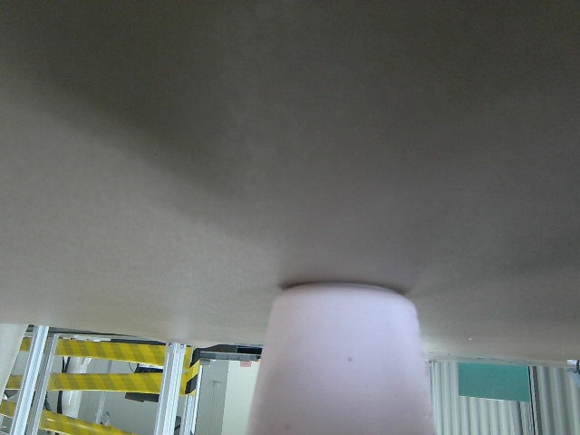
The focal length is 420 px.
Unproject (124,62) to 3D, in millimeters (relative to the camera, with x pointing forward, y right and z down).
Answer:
(44, -18, -17)

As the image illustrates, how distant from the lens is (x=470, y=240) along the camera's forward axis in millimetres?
96

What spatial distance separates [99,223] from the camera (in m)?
0.102

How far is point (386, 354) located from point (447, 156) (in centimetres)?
9.8

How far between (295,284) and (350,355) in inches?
1.42

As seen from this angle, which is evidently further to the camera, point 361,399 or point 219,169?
point 361,399

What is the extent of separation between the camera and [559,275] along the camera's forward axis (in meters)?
0.124

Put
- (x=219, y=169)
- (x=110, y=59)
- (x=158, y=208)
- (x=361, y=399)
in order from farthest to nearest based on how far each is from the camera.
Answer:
(x=361, y=399) > (x=158, y=208) > (x=219, y=169) > (x=110, y=59)

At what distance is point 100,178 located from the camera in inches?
2.97

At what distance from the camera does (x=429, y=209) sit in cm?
8.0

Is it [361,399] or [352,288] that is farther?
[352,288]

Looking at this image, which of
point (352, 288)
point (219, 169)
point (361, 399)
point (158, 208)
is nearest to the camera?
point (219, 169)

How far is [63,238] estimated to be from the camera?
120mm

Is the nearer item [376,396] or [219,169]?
[219,169]

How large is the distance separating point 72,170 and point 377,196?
0.053 metres

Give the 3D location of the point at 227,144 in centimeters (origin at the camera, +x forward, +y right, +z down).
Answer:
(6.0, -0.9, -1.1)

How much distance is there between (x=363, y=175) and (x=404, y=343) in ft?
0.323

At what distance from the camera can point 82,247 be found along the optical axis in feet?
0.420

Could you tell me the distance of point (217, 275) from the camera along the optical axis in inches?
6.12

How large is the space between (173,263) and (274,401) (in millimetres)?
56

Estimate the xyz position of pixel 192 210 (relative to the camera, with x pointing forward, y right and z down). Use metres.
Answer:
(0.089, -0.021, -0.002)

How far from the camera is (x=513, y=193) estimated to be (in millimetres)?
70

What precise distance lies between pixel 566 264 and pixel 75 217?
12.4cm
